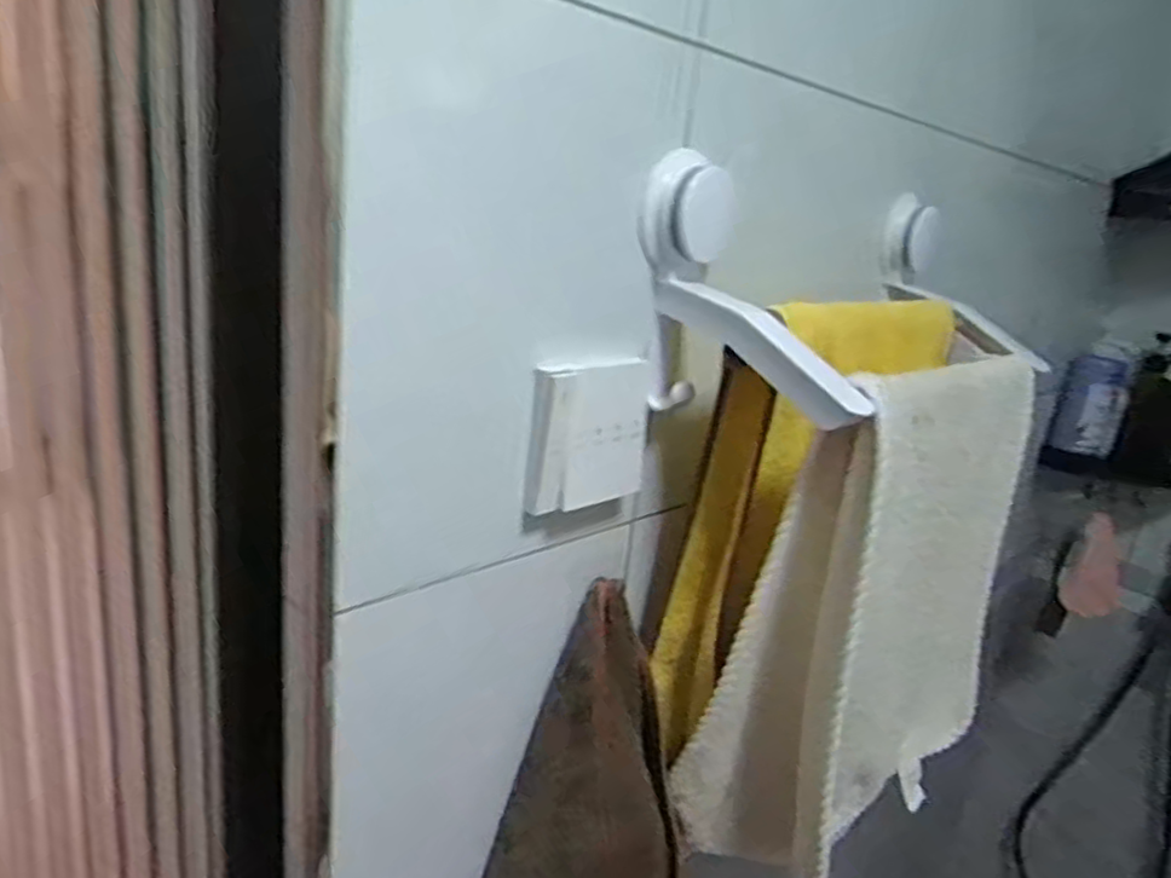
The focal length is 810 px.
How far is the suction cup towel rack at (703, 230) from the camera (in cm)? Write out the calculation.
Edge pixels: (661, 317), (1042, 359)
Actual size ≈ 27.0 cm
Size in pixels = √((1042 - 661)² + (359 - 317)²) = 383 px
Distance = focal length · actual size / size in pixels = 810 · 27.0 / 383 = 57.1 cm
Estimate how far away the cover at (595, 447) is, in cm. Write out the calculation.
Edge pixels: (587, 360), (587, 508)
Actual size ≈ 9.1 cm
Size in pixels = 508 - 360 = 148 px
Distance = focal length · actual size / size in pixels = 810 · 9.1 / 148 = 49.8 cm
